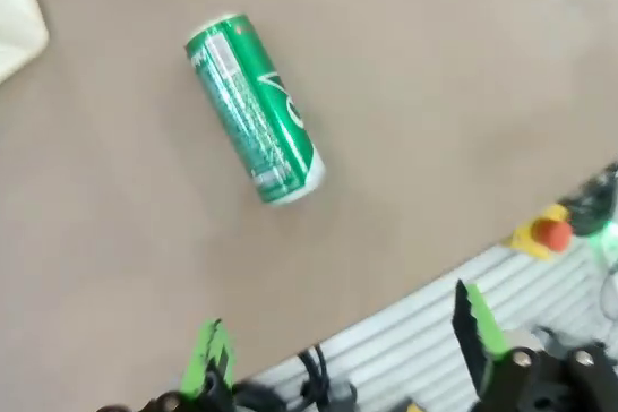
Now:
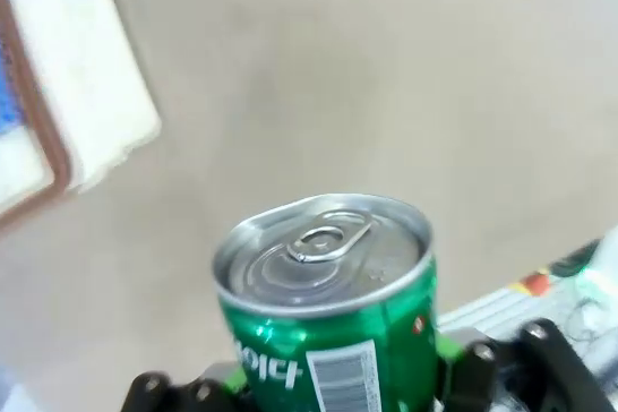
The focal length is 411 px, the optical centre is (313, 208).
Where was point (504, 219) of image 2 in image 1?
[493, 128]
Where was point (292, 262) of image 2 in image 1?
moved
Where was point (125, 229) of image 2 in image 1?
[4, 177]
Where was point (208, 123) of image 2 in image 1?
[93, 30]
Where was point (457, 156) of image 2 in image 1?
[411, 43]
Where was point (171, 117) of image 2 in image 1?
[54, 30]
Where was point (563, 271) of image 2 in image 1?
[583, 228]
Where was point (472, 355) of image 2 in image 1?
on the gripper
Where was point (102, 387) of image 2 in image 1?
[5, 408]
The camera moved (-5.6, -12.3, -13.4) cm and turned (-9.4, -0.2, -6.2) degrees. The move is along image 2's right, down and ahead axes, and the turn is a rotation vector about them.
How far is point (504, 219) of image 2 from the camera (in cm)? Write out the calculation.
In image 1: (493, 128)
Lens distortion: too large to triangulate
Depth by eye ~ 46.3 cm
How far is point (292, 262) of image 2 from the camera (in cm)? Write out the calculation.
In image 1: it moved, so can't triangulate
Depth by eye ~ 10.1 cm
